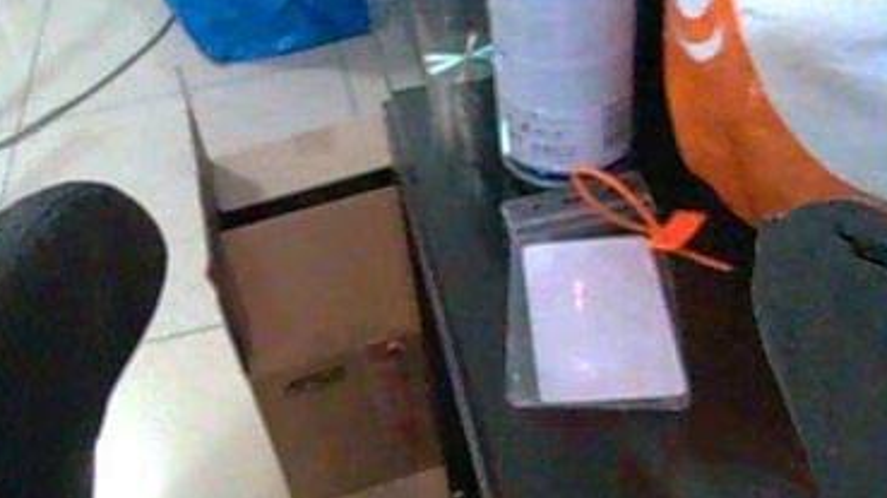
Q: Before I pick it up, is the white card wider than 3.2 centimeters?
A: Yes.
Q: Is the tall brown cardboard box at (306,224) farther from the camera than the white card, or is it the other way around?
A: The tall brown cardboard box.
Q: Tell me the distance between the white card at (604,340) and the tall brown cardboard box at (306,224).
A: 56.4 centimeters.
